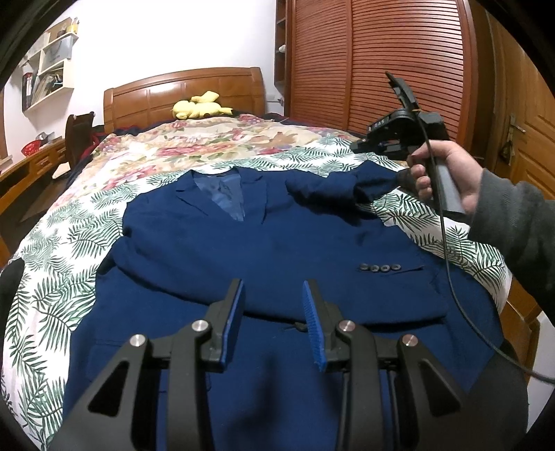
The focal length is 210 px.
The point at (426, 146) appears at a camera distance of 8.2in.
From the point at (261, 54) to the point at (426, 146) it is 84.9in.
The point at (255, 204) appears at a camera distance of 15.9in.
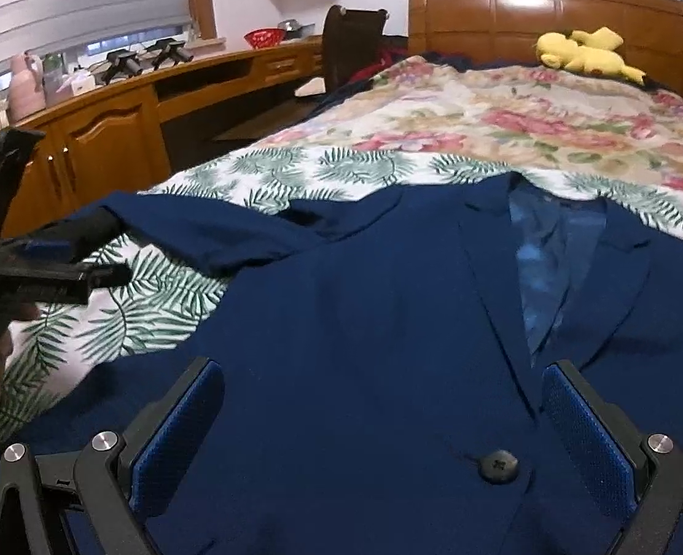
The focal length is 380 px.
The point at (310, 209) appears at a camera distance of 16.0in.
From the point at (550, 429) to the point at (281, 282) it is 8.9in.
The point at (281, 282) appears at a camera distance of 12.2in.
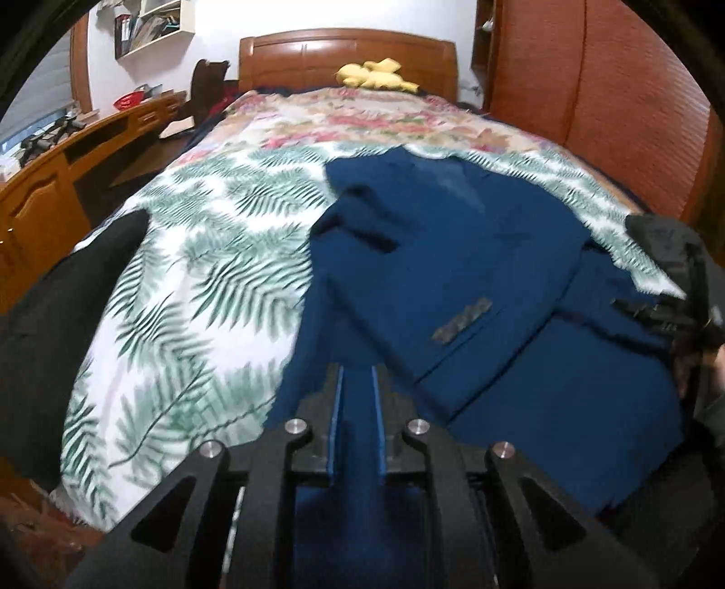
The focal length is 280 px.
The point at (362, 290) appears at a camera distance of 8.7in.
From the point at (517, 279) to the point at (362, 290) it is 5.9in.
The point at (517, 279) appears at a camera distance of 9.3in.
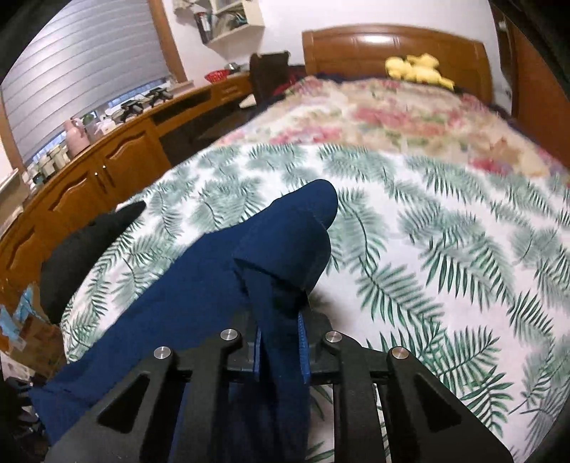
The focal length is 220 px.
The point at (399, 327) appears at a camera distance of 7.2in.
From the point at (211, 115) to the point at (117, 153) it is 30.7in.
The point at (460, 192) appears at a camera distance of 11.7in.
